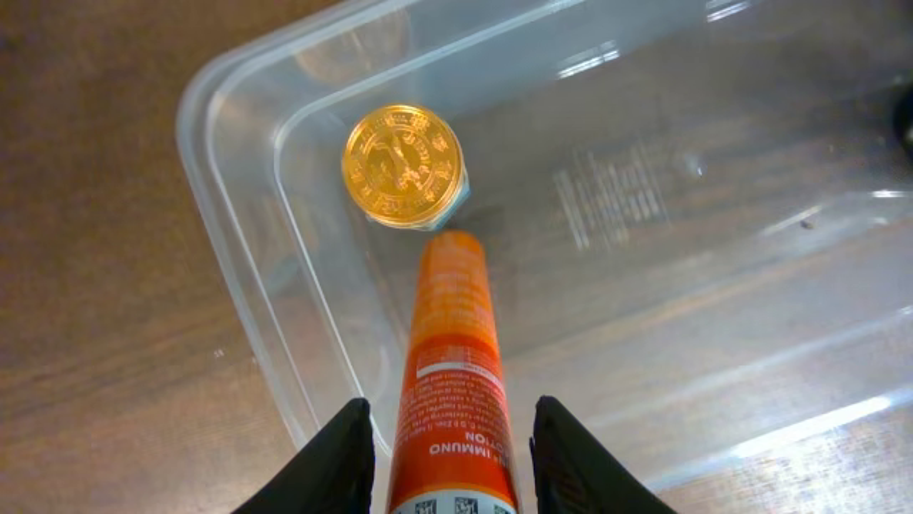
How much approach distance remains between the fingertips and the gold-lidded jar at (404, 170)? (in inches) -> The approach depth from the fingertips to the gold-lidded jar at (404, 170) is about 3.0 inches.
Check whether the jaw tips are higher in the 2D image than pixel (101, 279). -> No.
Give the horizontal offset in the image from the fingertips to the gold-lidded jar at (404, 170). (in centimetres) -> With respect to the gripper tips, the lateral displacement of the gold-lidded jar at (404, 170) is 1.6 centimetres to the left.
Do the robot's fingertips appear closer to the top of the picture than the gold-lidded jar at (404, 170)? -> No.
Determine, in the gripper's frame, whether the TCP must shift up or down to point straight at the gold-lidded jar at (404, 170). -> In the gripper's frame, pointing straight at the gold-lidded jar at (404, 170) requires the gripper to move up.
